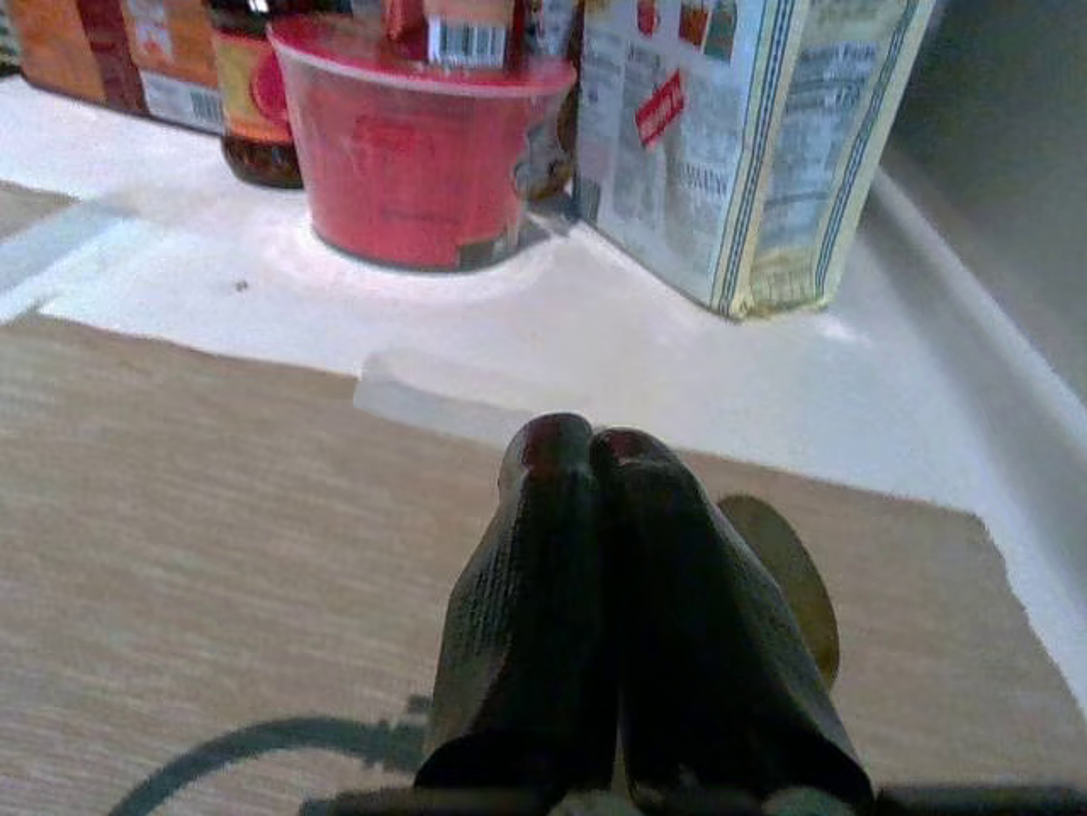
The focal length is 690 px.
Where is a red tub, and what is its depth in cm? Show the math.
Location: (418, 152)
Edges: (378, 262), (420, 62)
Span in the image = √((420 - 378)² + (262 - 62)²) = 204 px
Real span ≈ 8.3 cm
Depth = focal length · real span / span in the image = 690 · 8.3 / 204 = 28.1 cm
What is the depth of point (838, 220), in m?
0.300
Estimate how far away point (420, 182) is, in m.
0.274
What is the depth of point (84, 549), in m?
0.160
